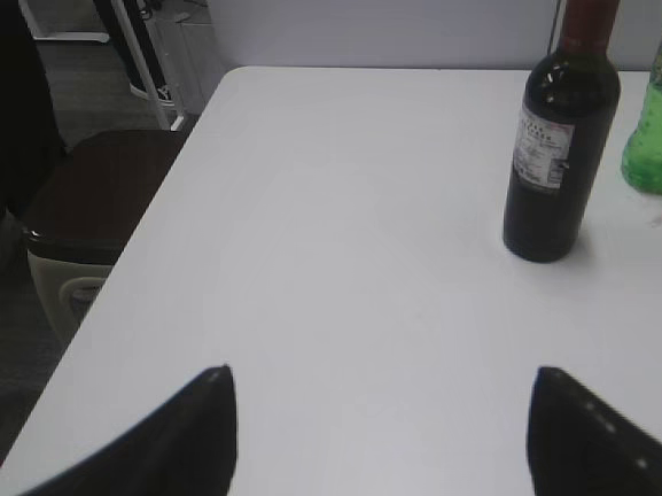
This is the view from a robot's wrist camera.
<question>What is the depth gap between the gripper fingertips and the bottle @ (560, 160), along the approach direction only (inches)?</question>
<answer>11.0 in</answer>
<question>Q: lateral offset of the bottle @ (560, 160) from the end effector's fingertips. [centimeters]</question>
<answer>right by 12.4 cm</answer>
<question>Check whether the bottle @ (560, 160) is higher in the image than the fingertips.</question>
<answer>yes</answer>
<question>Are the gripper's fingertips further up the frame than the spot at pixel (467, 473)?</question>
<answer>yes</answer>
